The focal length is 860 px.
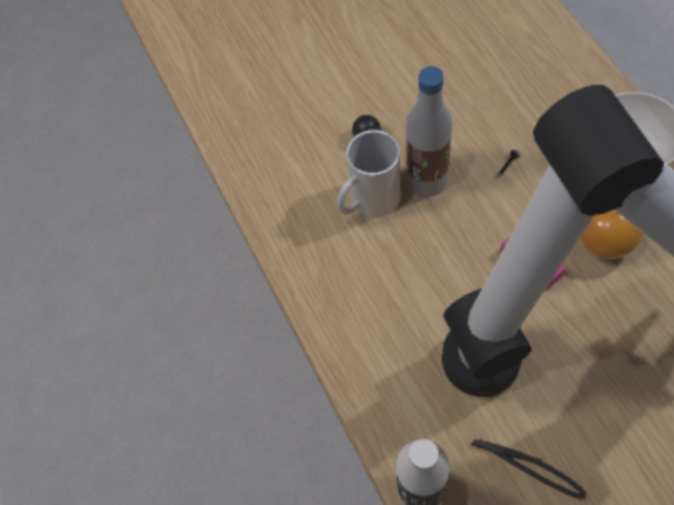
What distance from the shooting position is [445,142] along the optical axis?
1.125 m

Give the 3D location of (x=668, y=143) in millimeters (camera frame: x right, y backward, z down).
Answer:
(463, -1227, -152)

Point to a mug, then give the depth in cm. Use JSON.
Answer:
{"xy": [372, 186], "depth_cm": 114.9}

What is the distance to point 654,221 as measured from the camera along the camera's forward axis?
2.510 ft

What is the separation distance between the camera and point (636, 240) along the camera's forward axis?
1.116 metres

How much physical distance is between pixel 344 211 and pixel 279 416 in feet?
2.537

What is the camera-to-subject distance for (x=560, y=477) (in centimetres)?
103.4

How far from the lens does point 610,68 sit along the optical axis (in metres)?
1.310

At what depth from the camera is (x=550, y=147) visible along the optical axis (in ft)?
2.410

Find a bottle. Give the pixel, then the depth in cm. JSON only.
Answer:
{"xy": [422, 475], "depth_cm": 90.6}

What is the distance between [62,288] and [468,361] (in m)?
1.280

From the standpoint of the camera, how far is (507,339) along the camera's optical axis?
0.981 m

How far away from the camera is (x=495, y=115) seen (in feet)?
4.223

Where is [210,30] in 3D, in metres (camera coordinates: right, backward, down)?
(-0.209, -1.407, -0.364)
